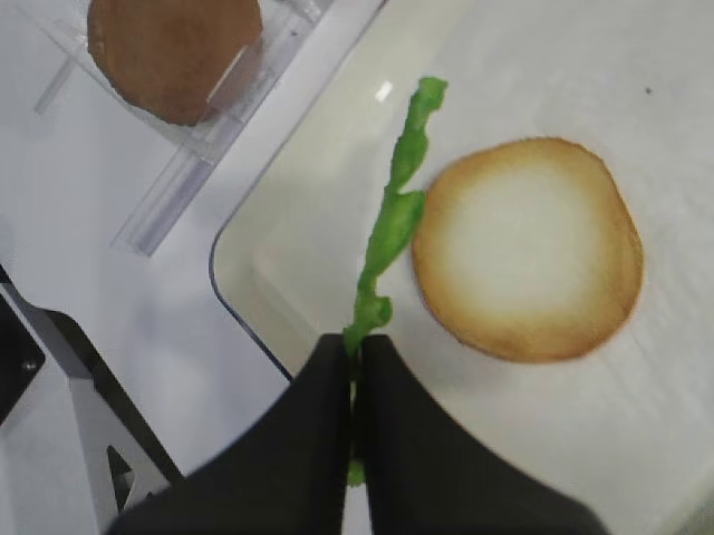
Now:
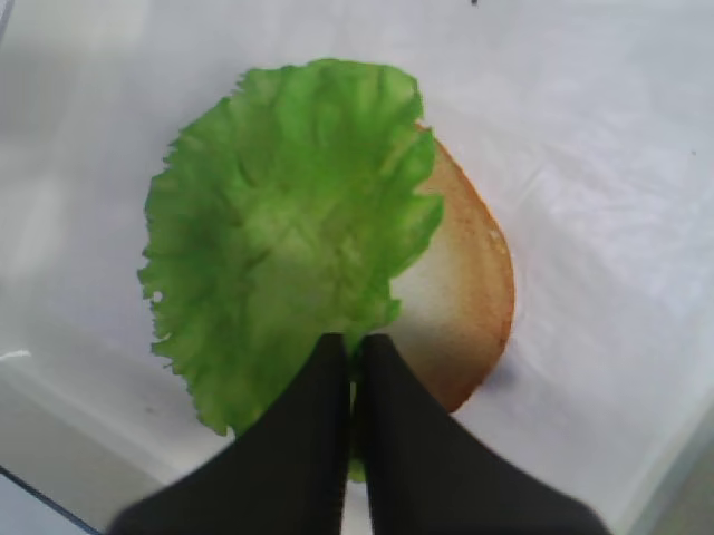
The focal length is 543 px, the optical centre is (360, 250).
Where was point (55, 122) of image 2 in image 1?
[344, 124]
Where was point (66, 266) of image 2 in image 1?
[320, 215]
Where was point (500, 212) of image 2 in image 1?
[640, 229]
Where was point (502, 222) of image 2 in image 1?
[641, 236]
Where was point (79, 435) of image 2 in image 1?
[293, 329]
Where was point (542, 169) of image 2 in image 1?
[678, 205]
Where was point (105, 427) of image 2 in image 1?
[312, 328]
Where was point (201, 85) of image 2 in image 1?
[446, 116]
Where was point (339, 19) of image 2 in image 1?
[551, 89]
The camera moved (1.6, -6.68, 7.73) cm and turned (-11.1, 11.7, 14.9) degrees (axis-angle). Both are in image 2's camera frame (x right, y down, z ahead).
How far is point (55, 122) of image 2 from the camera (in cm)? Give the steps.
Same point in image 1: (344, 124)
Lens distortion: small
Corrected for the turn = (344, 124) rotated by (11.1, -11.7, -14.9) degrees = (176, 25)
Parallax in x = 176 - 55 = 121 px
Pixels from centre = 176 - 360 = -184 px
Depth = (focal length · move right - pixels from centre · move ahead) / parallax = (543 · 1.6 - (-184) · 7.73) / 121 = (868.8 - (-1422.32)) / 121 = 2291.12 / 121 = 18.9 cm
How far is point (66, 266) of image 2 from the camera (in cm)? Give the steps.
Same point in image 1: (320, 215)
Lens distortion: small
Corrected for the turn = (320, 215) rotated by (11.1, -11.7, -14.9) degrees = (180, 132)
Parallax in y = 132 - 266 = -134 px
Pixels from centre = 132 - 250 = -118 px
Depth = (focal length · move down - pixels from centre · move ahead) / parallax = (543 · (-6.68) - (-118) · 7.73) / (-134) = (-3627.24 - (-912.14)) / (-134) = -2715.1 / (-134) = 20.3 cm
